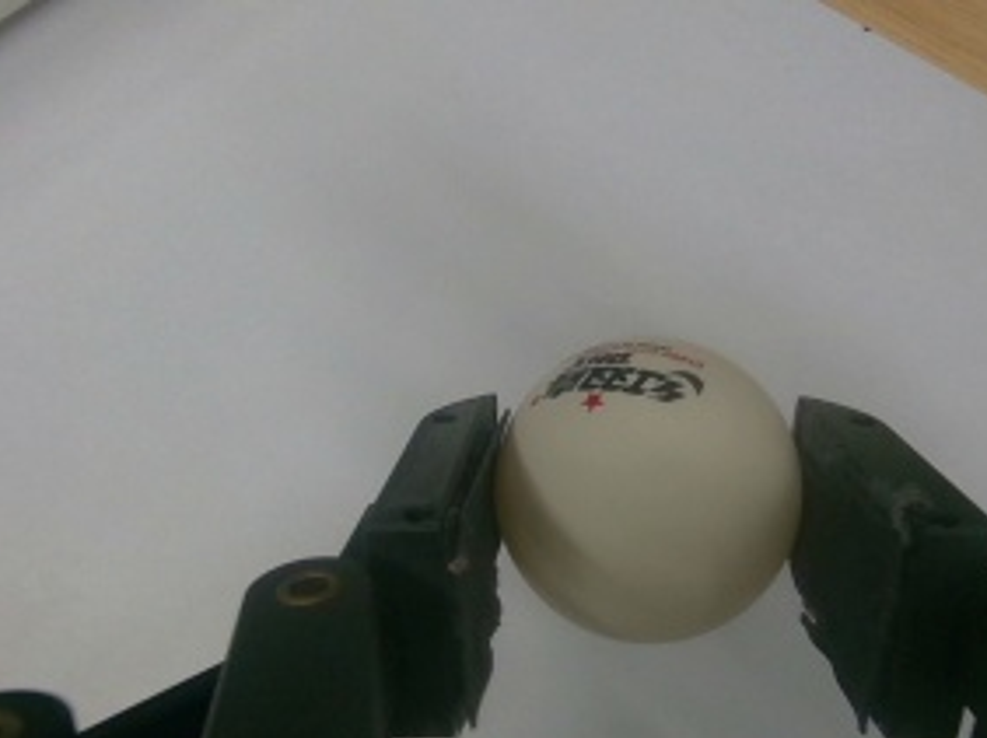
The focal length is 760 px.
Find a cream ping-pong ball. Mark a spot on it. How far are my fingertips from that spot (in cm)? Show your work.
Where the fingertips would meet: pixel (629, 463), depth ≈ 11.2 cm
Cream ping-pong ball: pixel (649, 578), depth ≈ 8.1 cm
Forward = object depth − fingertip depth = 8.1 − 11.2 = -3.1 cm
Right of the fingertips ≈ 0.0 cm
Down from the fingertips ≈ 1.1 cm
Distance = √(forward² + right² + down²) = √((-3.1)² + 0.0² + 1.1²) = 3.3 cm
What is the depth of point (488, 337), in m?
0.218
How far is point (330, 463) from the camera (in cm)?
20.4
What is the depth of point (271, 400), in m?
0.210
